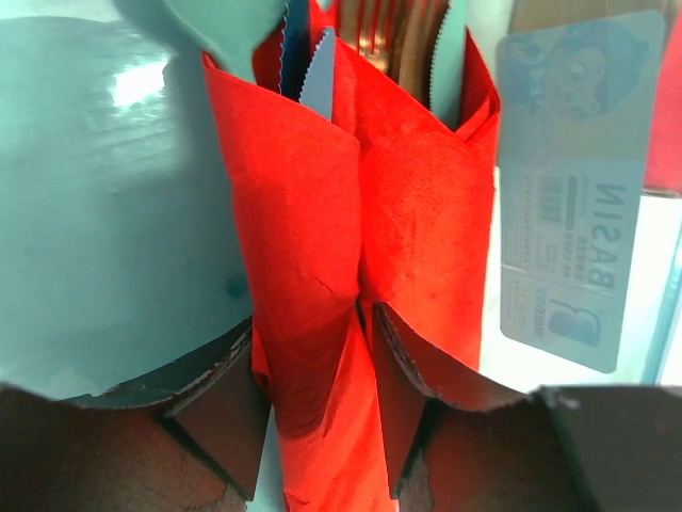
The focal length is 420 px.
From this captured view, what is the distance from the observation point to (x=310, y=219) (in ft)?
0.350

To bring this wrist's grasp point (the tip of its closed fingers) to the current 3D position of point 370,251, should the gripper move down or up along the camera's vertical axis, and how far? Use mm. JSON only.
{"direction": "up", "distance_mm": 20}

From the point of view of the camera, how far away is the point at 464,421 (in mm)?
43

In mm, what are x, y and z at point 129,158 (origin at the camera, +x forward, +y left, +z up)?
(111, 56, 27)

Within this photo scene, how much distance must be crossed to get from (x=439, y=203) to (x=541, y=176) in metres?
0.047

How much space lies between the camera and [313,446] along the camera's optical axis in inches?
5.46

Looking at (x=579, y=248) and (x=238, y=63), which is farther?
(x=579, y=248)

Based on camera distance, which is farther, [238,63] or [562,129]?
[562,129]

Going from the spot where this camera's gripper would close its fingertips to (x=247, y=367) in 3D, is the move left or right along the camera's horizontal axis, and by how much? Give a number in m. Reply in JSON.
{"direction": "left", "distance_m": 0.017}

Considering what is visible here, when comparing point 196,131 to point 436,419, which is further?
point 196,131

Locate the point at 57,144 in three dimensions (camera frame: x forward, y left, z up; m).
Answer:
(0.102, 0.069, 0.028)

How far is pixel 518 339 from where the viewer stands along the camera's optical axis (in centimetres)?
18.7

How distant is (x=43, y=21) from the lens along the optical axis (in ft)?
0.306

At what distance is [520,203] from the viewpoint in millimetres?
162

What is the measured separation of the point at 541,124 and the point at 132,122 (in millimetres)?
130

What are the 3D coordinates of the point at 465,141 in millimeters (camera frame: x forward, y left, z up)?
(131, -40, 37)

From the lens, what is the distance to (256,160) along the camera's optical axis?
0.097 metres

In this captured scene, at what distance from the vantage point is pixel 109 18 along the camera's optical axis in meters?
0.099

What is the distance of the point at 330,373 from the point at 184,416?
2.78 inches

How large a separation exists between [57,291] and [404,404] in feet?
0.316

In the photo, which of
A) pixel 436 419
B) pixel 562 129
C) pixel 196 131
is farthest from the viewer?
pixel 562 129

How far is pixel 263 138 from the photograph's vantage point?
0.312ft

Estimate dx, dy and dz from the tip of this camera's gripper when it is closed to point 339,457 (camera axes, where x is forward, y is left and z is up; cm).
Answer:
(0.3, -0.5, -5.5)

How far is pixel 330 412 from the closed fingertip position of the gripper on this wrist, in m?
0.035

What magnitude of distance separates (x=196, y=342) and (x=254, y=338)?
38 millimetres

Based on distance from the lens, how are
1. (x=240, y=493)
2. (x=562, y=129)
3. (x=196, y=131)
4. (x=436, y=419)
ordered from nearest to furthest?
(x=436, y=419)
(x=240, y=493)
(x=196, y=131)
(x=562, y=129)

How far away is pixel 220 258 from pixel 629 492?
122 millimetres
